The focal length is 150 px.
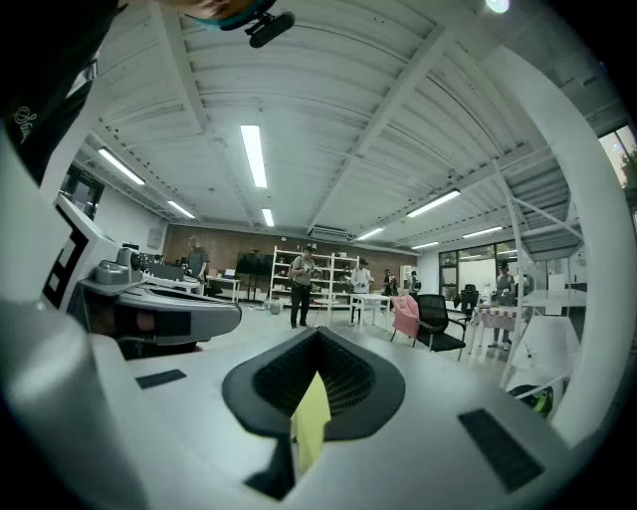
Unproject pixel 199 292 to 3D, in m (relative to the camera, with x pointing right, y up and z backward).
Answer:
(-2.469, -0.806, -2.648)

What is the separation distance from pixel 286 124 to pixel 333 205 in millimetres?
2395

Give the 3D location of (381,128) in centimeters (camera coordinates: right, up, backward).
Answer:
(69.1, 134.2, -127.2)

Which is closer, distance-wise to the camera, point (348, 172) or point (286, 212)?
point (348, 172)

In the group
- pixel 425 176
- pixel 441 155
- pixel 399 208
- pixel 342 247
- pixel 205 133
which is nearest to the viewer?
pixel 205 133

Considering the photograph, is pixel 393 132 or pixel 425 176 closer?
pixel 393 132

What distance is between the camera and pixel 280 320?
3476 millimetres

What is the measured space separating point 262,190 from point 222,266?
3351 millimetres

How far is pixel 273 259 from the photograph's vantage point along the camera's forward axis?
5.16 m

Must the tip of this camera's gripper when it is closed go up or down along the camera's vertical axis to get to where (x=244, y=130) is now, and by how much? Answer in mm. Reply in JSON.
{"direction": "up", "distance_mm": 1301}

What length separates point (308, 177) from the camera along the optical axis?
266.2 centimetres

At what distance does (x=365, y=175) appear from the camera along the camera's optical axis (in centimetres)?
242.1

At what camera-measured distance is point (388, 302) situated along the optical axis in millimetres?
3075

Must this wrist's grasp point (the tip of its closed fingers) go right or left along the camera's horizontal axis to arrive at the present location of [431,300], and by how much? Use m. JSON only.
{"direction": "right", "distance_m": 1.593}

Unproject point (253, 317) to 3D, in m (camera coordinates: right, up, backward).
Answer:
(-1.600, -1.584, -3.453)

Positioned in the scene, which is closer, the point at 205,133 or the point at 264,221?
the point at 205,133

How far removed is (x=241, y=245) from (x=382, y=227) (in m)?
4.77

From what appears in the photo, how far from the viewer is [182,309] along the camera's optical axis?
8.7cm

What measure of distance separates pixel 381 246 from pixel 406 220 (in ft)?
6.53

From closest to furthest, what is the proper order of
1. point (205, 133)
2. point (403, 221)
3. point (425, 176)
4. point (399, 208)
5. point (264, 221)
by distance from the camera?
point (205, 133)
point (425, 176)
point (399, 208)
point (403, 221)
point (264, 221)

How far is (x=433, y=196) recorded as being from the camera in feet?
8.34

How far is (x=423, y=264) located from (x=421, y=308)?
4878 millimetres

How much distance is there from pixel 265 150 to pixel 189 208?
3.70 m

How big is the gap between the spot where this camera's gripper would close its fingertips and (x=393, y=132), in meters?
2.27

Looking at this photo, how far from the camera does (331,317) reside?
395.0 centimetres

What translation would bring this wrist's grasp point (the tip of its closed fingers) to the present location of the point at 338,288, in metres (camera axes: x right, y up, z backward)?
(0.807, -1.222, -5.369)

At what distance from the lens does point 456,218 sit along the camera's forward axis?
10.586ft
